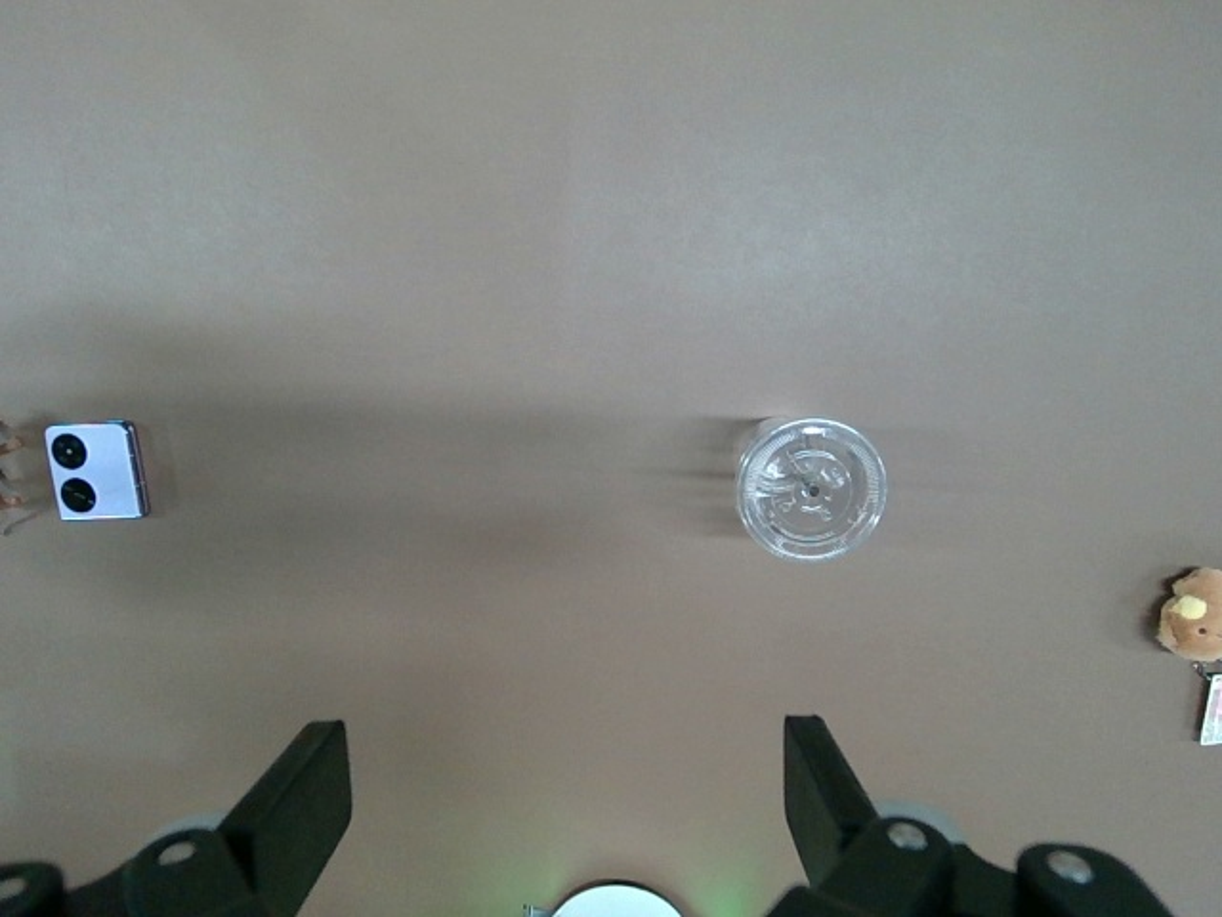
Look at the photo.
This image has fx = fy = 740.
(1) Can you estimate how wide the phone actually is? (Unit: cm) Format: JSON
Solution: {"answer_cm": 7.9}
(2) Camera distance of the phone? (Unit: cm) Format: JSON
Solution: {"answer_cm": 64.1}
